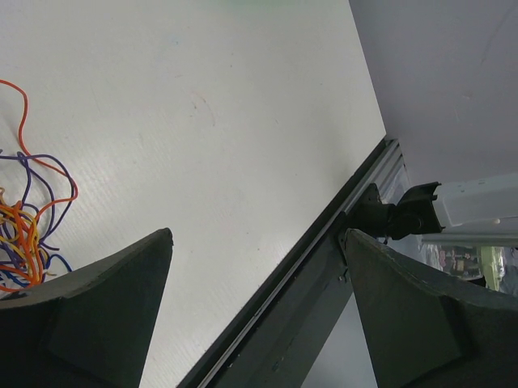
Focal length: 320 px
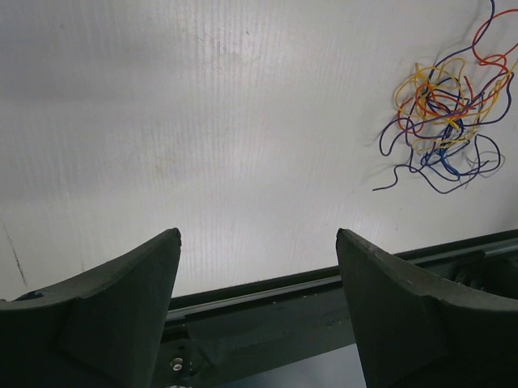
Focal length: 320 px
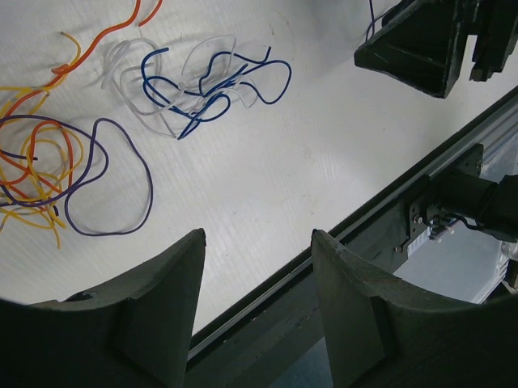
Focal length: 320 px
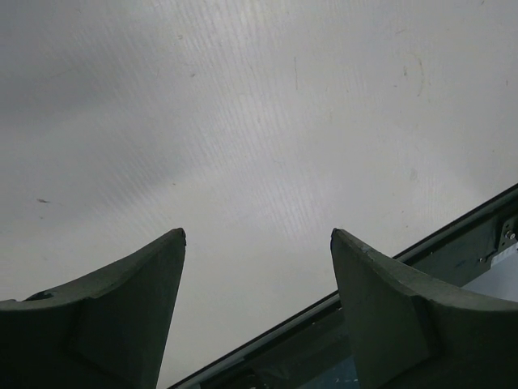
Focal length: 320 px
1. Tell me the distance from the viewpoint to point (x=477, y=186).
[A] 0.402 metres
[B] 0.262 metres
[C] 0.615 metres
A
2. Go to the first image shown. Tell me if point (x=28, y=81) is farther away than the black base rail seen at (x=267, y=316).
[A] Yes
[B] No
B
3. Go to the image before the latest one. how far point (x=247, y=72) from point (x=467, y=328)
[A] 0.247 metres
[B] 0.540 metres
A
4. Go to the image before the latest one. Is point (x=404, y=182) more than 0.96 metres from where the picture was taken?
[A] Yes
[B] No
B
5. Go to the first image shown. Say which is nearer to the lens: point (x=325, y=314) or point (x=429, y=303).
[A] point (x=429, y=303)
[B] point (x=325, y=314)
A
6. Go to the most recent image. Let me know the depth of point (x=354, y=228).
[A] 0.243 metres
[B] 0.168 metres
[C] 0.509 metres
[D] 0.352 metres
D
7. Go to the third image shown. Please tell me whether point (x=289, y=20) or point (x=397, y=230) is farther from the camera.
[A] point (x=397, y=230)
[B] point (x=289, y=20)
A
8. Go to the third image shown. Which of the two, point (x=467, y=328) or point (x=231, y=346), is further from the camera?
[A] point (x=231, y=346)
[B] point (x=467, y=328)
A
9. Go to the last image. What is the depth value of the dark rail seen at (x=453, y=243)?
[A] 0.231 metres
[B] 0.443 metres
B
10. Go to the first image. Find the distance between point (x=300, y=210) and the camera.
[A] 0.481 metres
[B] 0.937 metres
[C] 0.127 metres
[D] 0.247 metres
A
